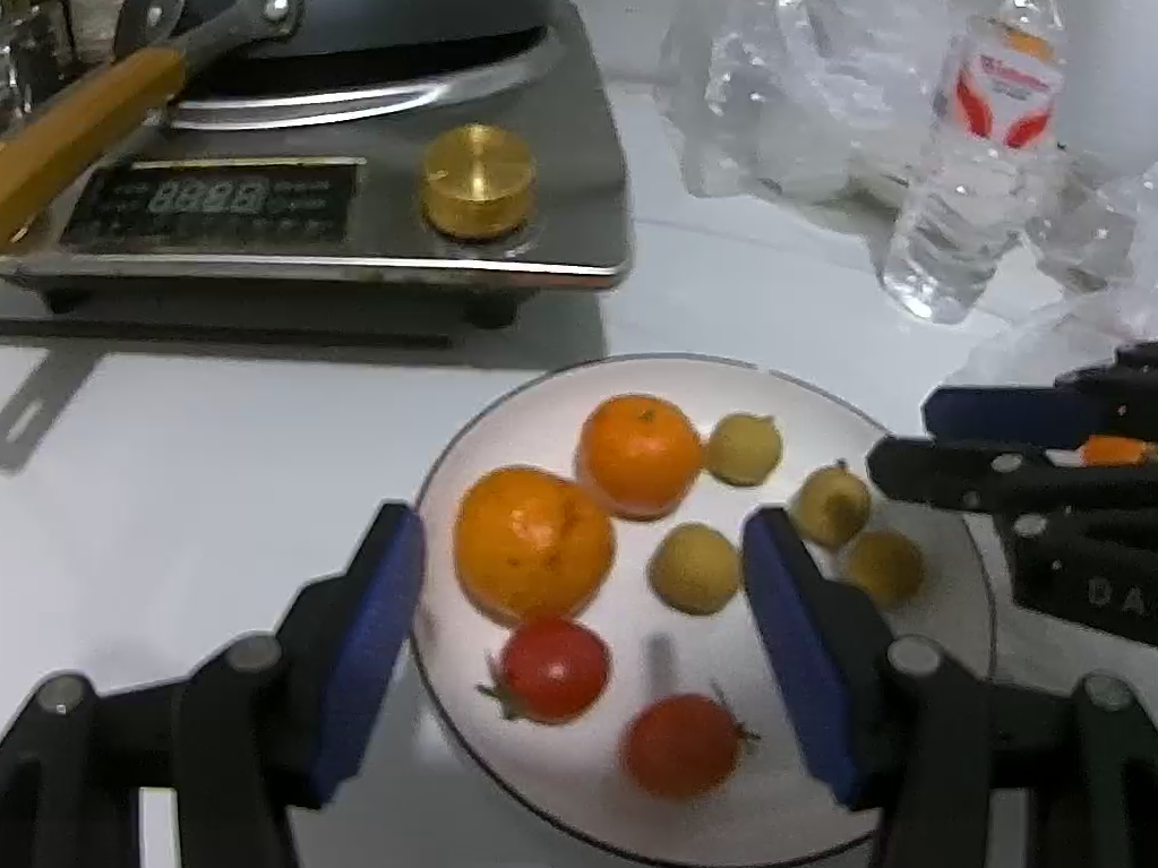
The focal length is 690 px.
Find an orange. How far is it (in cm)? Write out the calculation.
Pixel: (534, 543)
Edges: (453, 553), (611, 531)
Apparent size = sqrt((611 - 453)^2 + (553 - 531)^2) = 160 px
Actual size: about 4.2 cm
Depth = focal length * actual size / apparent size = 690 * 4.2 / 160 = 18.1 cm
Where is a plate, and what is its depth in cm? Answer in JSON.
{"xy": [773, 814], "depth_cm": 13.9}
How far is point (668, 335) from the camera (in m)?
0.320
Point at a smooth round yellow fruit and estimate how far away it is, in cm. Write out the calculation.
Pixel: (692, 568)
Edges: (673, 606), (721, 534)
Apparent size = sqrt((721 - 673)^2 + (606 - 534)^2) = 87 px
Actual size: about 2.5 cm
Depth = focal length * actual size / apparent size = 690 * 2.5 / 87 = 19.8 cm
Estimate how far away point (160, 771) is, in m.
0.062
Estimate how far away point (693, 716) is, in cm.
15.0
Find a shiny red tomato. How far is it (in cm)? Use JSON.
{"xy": [554, 665], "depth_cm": 15.8}
